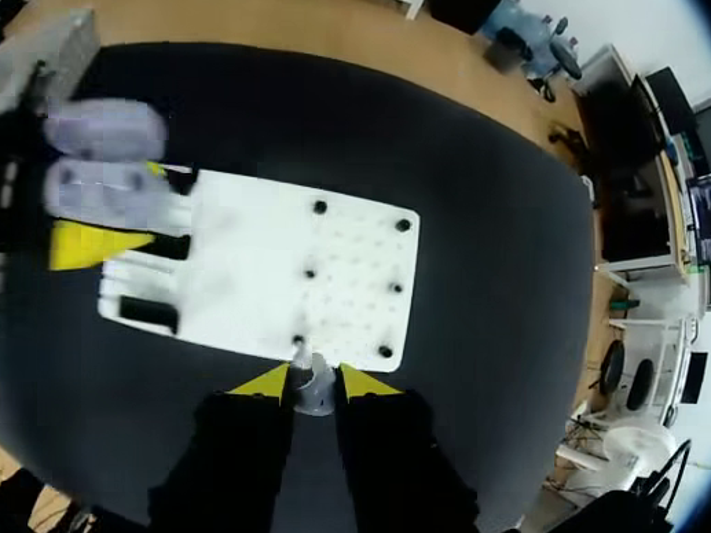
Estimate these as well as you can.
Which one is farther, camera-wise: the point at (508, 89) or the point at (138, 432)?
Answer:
the point at (508, 89)
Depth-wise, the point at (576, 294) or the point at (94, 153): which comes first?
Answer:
the point at (94, 153)
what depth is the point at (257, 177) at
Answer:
~25.3 centimeters
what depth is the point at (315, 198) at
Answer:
~26.0 centimeters
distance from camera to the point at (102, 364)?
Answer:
~19.6 centimeters
